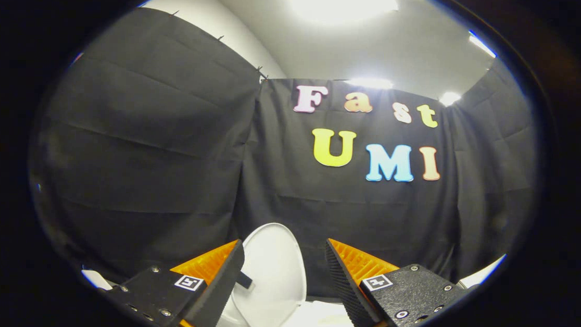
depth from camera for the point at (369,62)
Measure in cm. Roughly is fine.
Approximately 216cm.

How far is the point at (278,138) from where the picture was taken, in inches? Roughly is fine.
Roughly 48in from the viewpoint.

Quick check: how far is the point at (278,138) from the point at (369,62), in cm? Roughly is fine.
Approximately 244cm.

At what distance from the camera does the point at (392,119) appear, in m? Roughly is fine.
I'd estimate 1.21m.

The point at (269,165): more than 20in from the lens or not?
Yep.

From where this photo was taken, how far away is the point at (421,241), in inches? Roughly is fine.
Looks like 33in.

